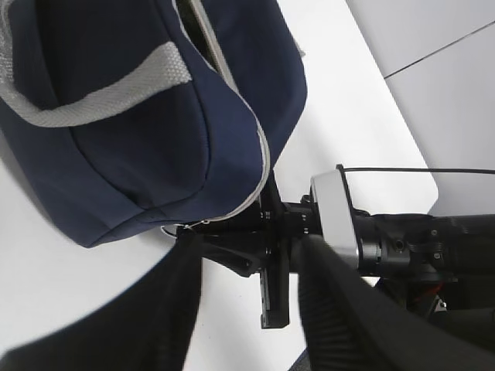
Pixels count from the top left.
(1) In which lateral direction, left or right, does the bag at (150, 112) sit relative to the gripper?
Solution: left
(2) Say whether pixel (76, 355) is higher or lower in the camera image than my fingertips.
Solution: lower
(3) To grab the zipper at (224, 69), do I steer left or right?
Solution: left
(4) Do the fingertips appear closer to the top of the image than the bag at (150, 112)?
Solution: no
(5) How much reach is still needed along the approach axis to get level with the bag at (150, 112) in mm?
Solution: 95 millimeters
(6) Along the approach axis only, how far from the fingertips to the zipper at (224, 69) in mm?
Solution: 170 millimeters
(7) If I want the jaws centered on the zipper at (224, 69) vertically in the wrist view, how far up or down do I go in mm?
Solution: up by 45 millimeters
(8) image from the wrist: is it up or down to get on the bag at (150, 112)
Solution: up
